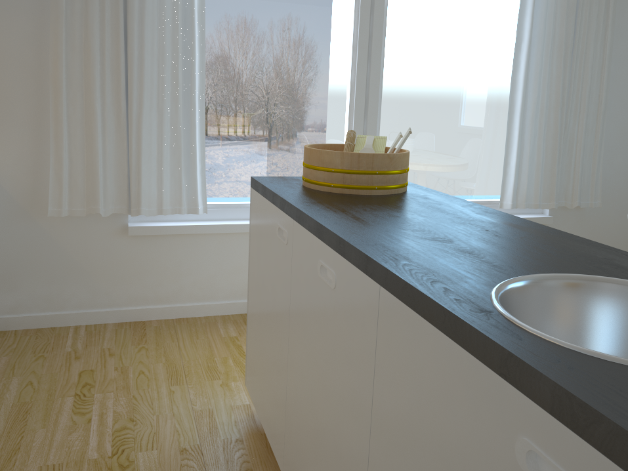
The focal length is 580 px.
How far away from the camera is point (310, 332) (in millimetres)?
1542

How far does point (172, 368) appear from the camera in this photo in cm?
272

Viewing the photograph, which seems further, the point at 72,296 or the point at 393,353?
the point at 72,296

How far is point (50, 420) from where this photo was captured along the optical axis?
89.2 inches

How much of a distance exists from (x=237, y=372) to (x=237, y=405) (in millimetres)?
283

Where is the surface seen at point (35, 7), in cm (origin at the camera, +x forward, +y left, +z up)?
(273, 135, 110)

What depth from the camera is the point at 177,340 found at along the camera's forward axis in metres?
3.02

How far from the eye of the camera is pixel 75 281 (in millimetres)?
3099

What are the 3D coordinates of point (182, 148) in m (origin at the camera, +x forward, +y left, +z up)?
(2.99, 0.69, 0.45)

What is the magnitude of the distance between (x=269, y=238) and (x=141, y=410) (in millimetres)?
966

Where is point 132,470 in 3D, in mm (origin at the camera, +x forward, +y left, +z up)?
(2003, 605, -783)

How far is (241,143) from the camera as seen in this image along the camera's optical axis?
3287 millimetres

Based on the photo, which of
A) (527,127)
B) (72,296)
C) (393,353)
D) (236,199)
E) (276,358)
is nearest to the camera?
(393,353)

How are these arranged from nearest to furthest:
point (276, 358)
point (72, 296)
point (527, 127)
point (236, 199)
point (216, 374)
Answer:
point (276, 358), point (216, 374), point (72, 296), point (236, 199), point (527, 127)

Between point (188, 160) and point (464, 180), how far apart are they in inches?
71.4

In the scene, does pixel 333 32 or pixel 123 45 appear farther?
pixel 333 32

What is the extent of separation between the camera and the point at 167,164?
2993 millimetres

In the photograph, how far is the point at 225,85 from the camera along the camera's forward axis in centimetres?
318

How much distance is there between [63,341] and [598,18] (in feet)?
12.2

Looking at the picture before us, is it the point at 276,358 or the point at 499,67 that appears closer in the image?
the point at 276,358

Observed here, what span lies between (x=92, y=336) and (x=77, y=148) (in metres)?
0.96

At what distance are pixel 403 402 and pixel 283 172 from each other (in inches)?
97.8

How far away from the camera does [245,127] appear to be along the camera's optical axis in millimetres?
3274
